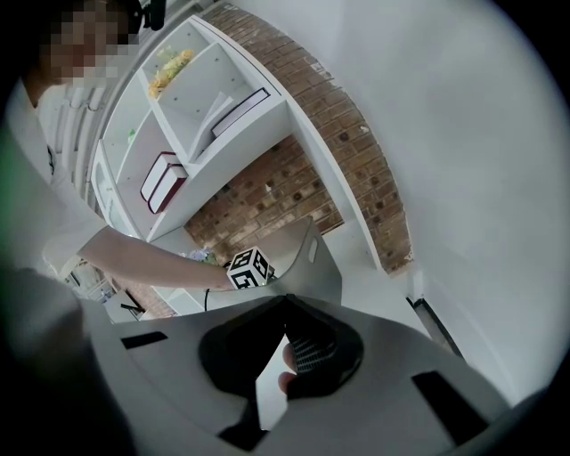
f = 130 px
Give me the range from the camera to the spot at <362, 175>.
52.5cm

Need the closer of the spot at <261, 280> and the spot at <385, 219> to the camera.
the spot at <261, 280>

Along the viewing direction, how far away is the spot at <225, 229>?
69.0cm

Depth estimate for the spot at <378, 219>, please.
58.8cm

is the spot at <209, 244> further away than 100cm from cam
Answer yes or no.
no

